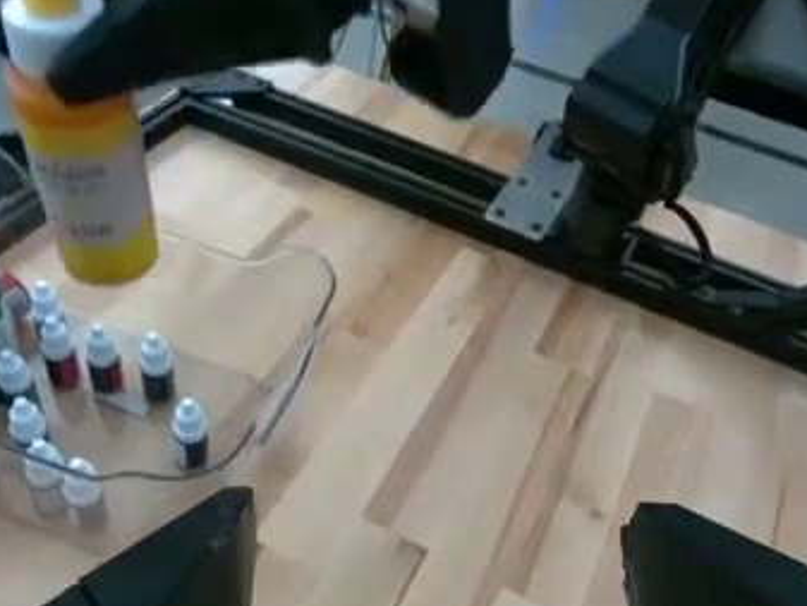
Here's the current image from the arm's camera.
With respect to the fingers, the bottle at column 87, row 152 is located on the left.
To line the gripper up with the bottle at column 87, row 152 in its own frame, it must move 4.3 cm up.
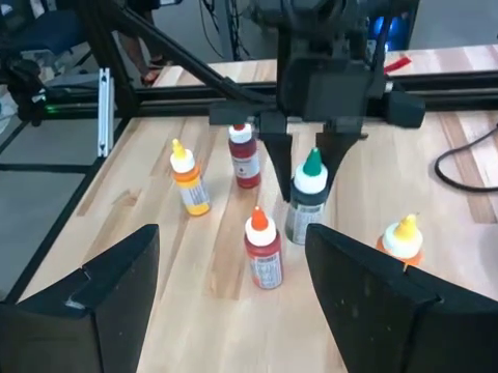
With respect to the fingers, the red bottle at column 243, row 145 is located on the right.
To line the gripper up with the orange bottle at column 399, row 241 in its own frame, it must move 8.2 cm down.
